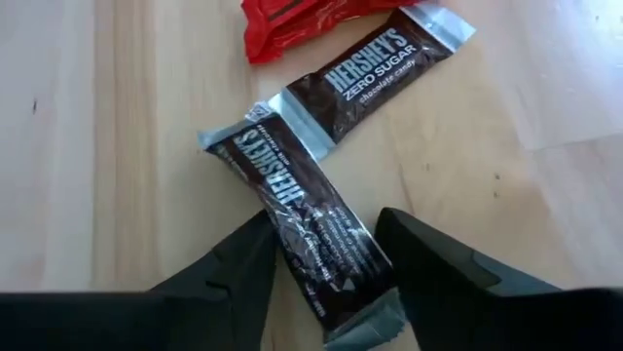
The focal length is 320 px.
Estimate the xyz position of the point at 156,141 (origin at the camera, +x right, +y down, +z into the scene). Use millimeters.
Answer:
(-56, -12, 114)

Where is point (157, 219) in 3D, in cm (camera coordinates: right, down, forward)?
(-5.1, 1.5, 10.6)

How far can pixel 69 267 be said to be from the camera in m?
0.104

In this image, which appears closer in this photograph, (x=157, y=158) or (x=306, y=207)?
(x=306, y=207)

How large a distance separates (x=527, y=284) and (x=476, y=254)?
1.3cm

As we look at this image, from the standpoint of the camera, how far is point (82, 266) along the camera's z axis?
4.07 inches

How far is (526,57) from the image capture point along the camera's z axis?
0.375ft

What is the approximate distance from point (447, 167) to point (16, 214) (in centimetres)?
15.0

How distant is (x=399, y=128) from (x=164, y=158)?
0.273 ft

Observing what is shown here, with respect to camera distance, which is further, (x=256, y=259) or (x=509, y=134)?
(x=509, y=134)

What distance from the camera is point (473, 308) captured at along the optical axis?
6.3 centimetres

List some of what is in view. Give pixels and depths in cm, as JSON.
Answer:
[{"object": "red candy", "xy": [291, 15], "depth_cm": 10.8}, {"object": "dark brown candy bar", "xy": [291, 195], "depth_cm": 8.4}]

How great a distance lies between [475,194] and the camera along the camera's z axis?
10.2 cm

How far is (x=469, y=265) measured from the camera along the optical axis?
0.069 m

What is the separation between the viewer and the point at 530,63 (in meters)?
0.113

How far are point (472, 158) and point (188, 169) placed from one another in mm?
96

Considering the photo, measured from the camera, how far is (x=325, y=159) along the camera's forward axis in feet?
0.338
